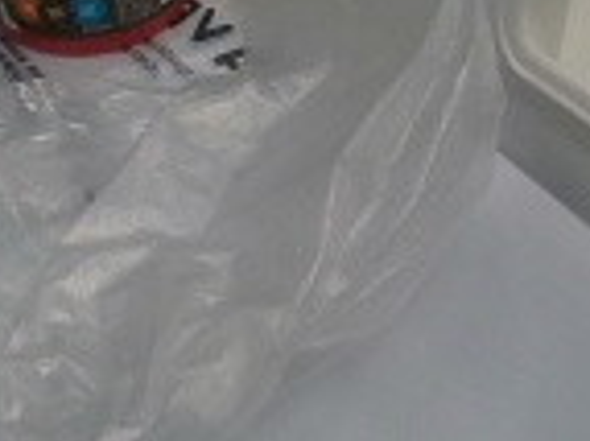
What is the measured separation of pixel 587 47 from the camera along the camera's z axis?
0.27m

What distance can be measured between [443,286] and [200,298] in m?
0.07

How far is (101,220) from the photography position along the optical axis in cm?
17.6

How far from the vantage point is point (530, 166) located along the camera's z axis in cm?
23.4

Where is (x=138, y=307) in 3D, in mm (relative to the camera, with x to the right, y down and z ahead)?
(-28, 16, 160)

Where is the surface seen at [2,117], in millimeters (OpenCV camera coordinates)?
(-66, -23, 199)

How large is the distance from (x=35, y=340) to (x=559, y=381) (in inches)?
4.39

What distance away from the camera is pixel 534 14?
0.749 feet

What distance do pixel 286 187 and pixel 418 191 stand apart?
0.03 metres

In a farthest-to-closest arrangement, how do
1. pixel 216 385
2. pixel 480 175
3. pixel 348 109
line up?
pixel 480 175, pixel 348 109, pixel 216 385

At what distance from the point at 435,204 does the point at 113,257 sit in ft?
0.21

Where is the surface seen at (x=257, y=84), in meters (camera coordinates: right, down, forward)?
(-0.009, -0.030, 0.201)

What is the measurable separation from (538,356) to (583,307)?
0.02 meters

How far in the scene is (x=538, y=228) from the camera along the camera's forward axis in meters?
0.22

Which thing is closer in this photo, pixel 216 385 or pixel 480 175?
pixel 216 385

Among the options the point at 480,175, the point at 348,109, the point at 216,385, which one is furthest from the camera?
the point at 480,175

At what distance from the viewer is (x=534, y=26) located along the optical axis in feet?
0.76

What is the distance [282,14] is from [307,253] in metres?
0.11

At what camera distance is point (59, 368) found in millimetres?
150

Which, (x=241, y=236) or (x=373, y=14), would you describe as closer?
(x=241, y=236)

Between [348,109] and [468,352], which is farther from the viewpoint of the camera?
[468,352]

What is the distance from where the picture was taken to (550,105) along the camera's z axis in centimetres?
22.3

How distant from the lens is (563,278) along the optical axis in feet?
0.70
